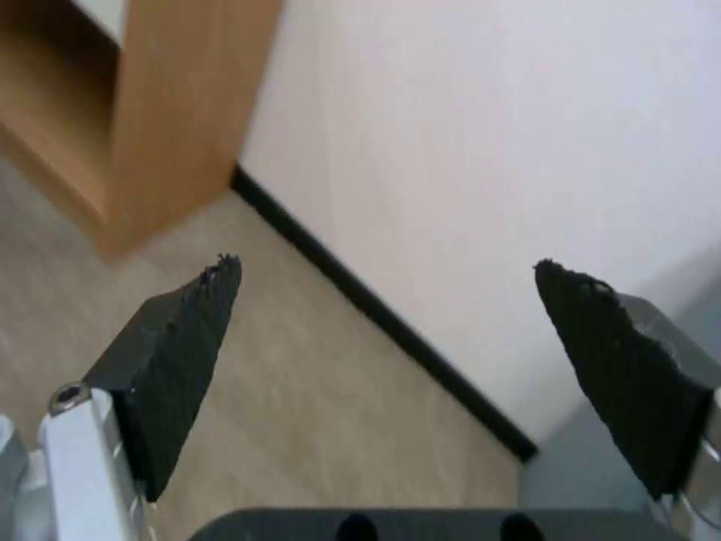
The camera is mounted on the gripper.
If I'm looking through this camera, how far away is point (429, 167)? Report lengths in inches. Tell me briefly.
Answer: It's 27.7 in away.
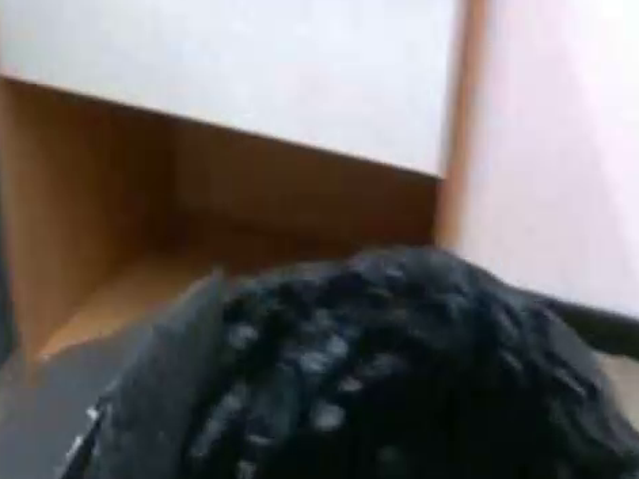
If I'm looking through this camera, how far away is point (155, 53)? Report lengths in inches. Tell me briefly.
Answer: It's 21.3 in away.
